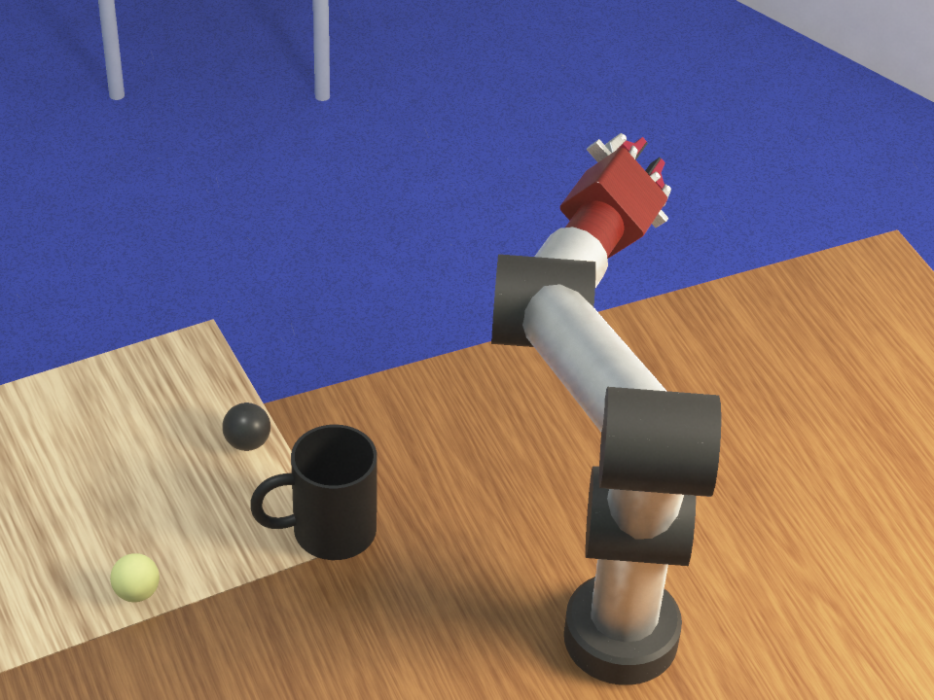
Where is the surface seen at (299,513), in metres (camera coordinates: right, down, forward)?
(-0.140, 0.137, 1.605)

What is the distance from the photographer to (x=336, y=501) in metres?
1.57

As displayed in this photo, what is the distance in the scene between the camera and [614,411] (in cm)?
130.8

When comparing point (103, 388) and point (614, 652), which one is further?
point (103, 388)

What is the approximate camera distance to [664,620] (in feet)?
5.09

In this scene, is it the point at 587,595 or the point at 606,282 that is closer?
the point at 587,595

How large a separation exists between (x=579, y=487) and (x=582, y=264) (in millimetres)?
265

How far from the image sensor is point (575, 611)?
155.5 centimetres

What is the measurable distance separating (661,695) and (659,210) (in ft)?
1.33

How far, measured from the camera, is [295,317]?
316.3 cm

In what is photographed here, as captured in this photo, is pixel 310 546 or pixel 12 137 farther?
pixel 12 137

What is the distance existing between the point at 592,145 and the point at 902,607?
46.9cm

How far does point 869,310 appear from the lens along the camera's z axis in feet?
6.14

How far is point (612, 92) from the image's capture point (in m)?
3.63

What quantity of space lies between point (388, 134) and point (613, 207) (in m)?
1.95

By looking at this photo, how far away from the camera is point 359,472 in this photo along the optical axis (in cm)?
163.9

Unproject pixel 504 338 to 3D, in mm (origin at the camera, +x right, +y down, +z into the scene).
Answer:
(29, -9, 1509)
